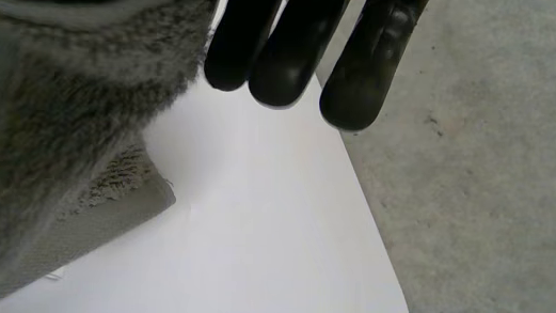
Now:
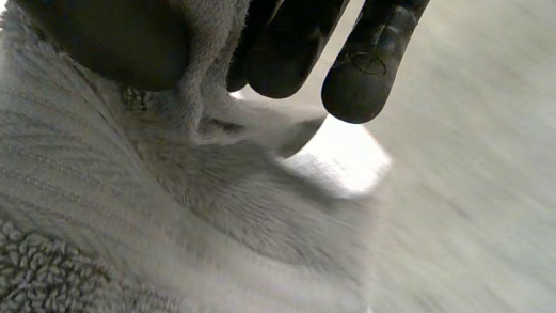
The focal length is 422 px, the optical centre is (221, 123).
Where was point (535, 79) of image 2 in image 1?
out of view
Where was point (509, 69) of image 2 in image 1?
out of view
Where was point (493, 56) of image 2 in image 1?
out of view
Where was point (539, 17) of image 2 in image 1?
out of view
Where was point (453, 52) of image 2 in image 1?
out of view
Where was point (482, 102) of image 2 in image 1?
out of view
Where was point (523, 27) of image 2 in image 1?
out of view
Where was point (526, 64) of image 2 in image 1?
out of view
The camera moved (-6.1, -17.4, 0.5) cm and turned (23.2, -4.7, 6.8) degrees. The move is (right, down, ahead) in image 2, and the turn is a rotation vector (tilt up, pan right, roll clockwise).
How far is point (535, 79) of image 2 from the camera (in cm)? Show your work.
Same point in image 1: out of view, so can't triangulate
Depth ≈ 49.6 cm
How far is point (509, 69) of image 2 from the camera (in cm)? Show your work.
Same point in image 1: out of view, so can't triangulate
Depth ≈ 51.2 cm
